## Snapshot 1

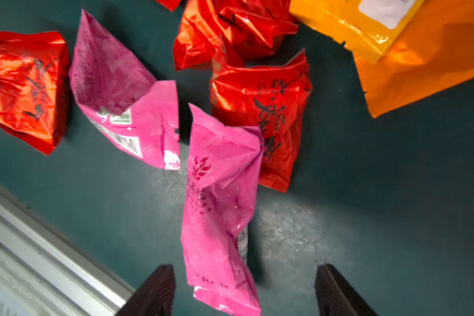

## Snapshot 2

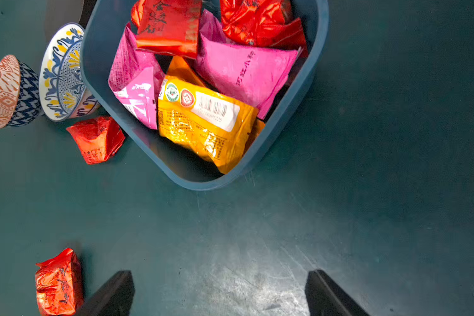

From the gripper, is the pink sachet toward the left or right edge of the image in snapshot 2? left
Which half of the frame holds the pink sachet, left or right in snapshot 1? left
